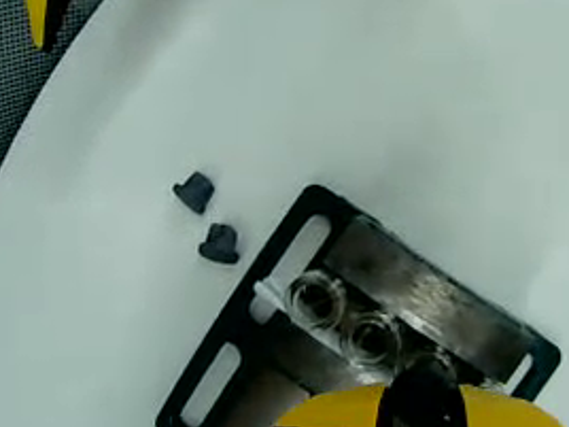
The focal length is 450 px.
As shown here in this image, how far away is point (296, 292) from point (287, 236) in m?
0.051

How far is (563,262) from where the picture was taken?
0.176m

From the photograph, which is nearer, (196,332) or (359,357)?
(359,357)

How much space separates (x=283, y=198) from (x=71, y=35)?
0.664ft

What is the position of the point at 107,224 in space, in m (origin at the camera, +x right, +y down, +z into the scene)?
(-0.099, 0.007, 0.235)

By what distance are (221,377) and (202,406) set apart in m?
0.022

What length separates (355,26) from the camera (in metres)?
0.209

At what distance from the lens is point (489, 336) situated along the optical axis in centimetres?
14.4

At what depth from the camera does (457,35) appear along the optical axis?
19.6cm

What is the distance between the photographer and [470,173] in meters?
0.190

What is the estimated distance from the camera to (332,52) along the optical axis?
211mm

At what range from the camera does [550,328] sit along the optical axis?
0.175m

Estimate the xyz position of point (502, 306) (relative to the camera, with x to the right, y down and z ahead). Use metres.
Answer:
(0.095, 0.044, 0.181)

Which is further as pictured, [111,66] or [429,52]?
[111,66]

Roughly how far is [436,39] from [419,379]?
0.159 meters

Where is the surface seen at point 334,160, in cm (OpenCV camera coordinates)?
(2.3, -2.4, 20.6)

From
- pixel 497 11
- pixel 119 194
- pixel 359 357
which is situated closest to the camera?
pixel 359 357

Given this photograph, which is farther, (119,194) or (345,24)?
(119,194)

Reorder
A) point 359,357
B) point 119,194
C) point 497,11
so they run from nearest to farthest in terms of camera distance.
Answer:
point 359,357
point 497,11
point 119,194

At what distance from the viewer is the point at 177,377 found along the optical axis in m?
0.219

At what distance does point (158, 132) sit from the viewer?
231 millimetres

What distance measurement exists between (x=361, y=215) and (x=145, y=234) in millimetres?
113

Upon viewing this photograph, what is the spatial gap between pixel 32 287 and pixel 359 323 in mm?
211
